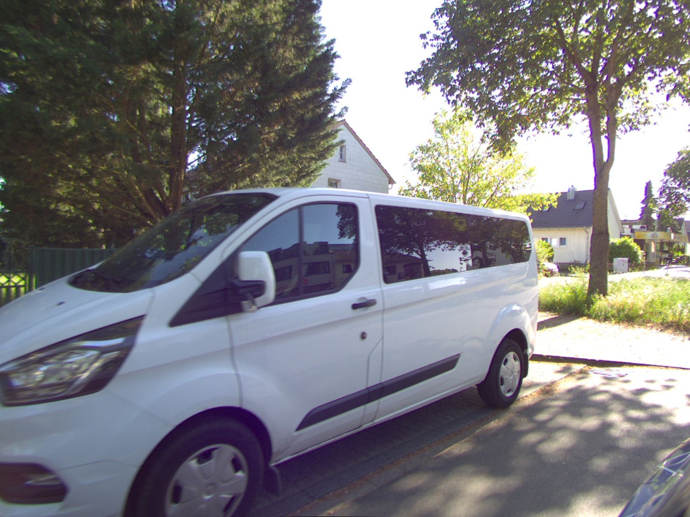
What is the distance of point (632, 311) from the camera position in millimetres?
9804

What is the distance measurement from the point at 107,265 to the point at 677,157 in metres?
41.9

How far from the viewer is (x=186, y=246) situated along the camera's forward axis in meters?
2.69

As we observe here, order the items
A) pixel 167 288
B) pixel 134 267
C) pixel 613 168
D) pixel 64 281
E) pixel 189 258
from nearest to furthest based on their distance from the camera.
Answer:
pixel 167 288 < pixel 189 258 < pixel 134 267 < pixel 64 281 < pixel 613 168

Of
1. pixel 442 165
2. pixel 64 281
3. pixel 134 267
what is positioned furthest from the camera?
pixel 442 165

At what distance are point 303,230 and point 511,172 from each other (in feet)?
79.3

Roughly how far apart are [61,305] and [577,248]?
40.7 meters

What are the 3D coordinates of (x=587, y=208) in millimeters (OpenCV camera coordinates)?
(20702, -4114, 37575)

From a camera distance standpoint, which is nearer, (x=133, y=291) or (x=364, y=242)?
(x=133, y=291)

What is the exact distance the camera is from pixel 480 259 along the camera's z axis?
155 inches

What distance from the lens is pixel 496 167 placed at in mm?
25792

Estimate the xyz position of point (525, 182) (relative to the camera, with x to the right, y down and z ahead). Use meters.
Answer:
(10.51, -4.29, 25.33)

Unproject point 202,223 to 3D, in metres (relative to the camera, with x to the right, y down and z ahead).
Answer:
(-0.89, -0.21, 2.61)

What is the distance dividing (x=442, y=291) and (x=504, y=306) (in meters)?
1.10

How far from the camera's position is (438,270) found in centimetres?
344

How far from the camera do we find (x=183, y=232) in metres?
2.54

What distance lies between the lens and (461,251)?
3.64m

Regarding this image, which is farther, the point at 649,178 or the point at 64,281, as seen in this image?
the point at 649,178

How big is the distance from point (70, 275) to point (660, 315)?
11.2m

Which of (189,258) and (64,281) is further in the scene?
(64,281)

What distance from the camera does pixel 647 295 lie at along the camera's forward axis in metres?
10.1

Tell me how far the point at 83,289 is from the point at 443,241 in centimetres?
260

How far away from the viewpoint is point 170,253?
2.35 meters
